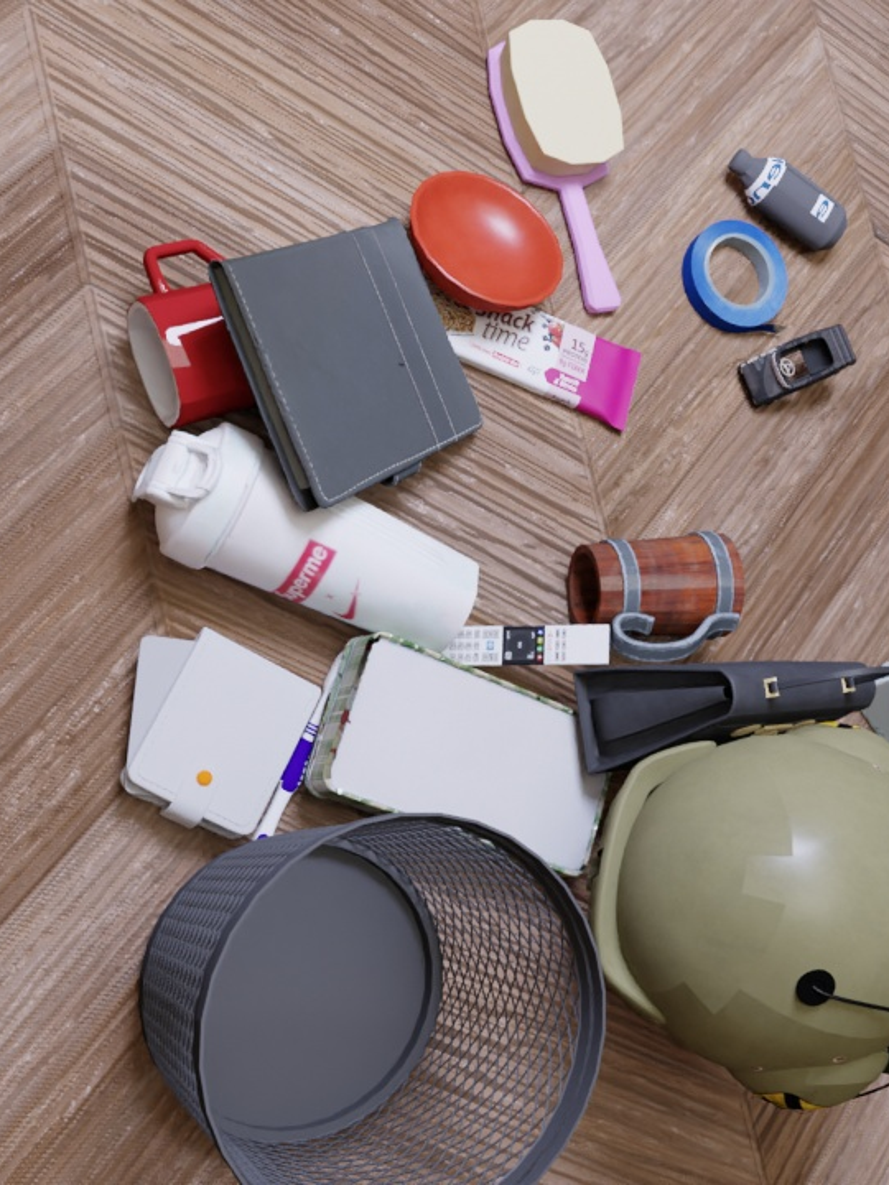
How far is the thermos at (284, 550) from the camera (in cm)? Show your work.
Edge pixels: (147, 464), (466, 624)
Real span across the line of sight ≈ 23.4 cm
Span in pixels = √((466 - 147)² + (624 - 464)²) = 357 px
Focal length ≈ 1510 px
Depth = focal length · real span / span in pixels = 1510 · 23.4 / 357 = 99.0 cm
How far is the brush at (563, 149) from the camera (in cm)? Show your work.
Edge pixels: (533, 20), (610, 313)
Real span across the line of sight ≈ 23.5 cm
Span in pixels = √((610 - 533)² + (313 - 20)²) = 303 px
Depth = focal length · real span / span in pixels = 1510 · 23.5 / 303 = 117.1 cm
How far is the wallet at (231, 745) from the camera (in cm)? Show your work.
Edge pixels: (245, 648), (163, 815)
Real span across the line of sight ≈ 11.8 cm
Span in pixels = √((245 - 163)² + (815 - 648)²) = 186 px
Depth = focal length · real span / span in pixels = 1510 · 11.8 / 186 = 95.8 cm
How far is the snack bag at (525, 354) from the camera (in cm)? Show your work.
Edge pixels: (435, 303), (634, 391)
Real span across the line of sight ≈ 16.3 cm
Span in pixels = √((634 - 435)² + (391 - 303)²) = 218 px
Depth = focal length · real span / span in pixels = 1510 · 16.3 / 218 = 112.9 cm
